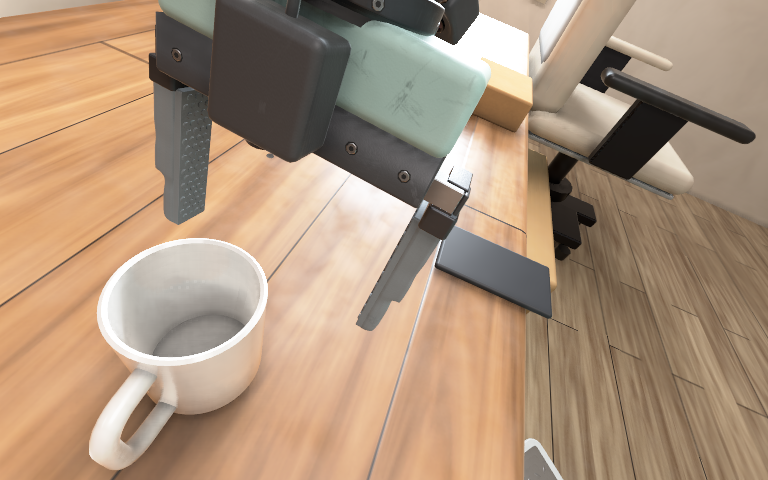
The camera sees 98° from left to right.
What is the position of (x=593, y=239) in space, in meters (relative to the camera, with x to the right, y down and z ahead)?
(1.191, -0.003, 1.904)

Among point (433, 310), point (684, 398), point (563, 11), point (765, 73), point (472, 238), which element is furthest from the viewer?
point (765, 73)

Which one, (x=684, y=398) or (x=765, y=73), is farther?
(x=765, y=73)

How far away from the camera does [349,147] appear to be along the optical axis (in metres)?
0.116

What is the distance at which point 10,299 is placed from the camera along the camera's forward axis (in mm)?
237

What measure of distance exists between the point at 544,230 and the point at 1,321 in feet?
4.246

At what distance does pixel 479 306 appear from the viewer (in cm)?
35.4

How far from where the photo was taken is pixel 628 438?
113.1 centimetres

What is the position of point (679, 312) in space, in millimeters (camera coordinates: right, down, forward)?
(1477, 362, 1674)

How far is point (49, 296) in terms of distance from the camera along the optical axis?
24.5 cm

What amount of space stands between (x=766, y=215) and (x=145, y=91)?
408.9 cm

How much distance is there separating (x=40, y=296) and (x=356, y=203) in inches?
11.22

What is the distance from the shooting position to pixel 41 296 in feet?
0.799

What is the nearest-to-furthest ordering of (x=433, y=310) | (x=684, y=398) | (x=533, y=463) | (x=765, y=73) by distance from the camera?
(x=433, y=310) < (x=533, y=463) < (x=684, y=398) < (x=765, y=73)

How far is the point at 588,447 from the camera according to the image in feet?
3.510

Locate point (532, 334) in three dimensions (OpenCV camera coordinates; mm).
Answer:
(583, 371, 1315)

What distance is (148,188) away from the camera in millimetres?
336

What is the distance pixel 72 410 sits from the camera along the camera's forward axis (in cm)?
20.6

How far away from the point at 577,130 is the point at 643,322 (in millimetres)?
973

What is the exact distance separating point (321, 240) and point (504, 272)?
0.212 m

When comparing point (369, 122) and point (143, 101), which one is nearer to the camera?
point (369, 122)

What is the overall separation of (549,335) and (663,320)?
72.2 centimetres

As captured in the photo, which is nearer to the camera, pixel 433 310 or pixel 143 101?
pixel 433 310
